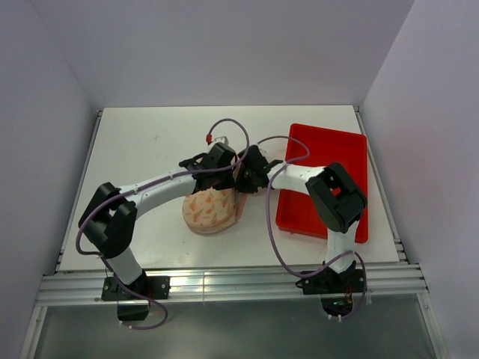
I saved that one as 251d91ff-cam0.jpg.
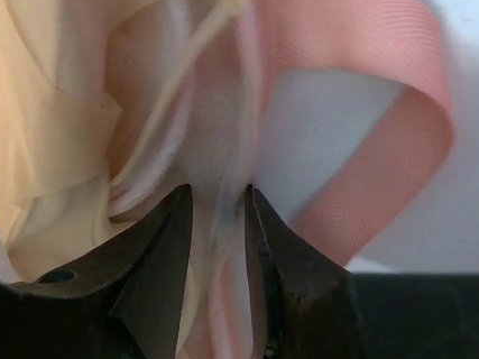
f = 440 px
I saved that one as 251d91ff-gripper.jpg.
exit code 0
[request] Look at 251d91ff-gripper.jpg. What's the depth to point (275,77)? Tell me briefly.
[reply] Close to 119 millimeters.
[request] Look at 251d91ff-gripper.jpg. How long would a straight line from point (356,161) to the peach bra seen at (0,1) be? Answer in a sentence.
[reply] I get 113 millimeters.
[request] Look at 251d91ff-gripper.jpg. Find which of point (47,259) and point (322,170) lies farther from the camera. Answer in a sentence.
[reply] Point (47,259) is deeper.
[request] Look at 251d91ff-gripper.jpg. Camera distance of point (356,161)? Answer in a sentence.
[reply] It's about 123 millimeters away.
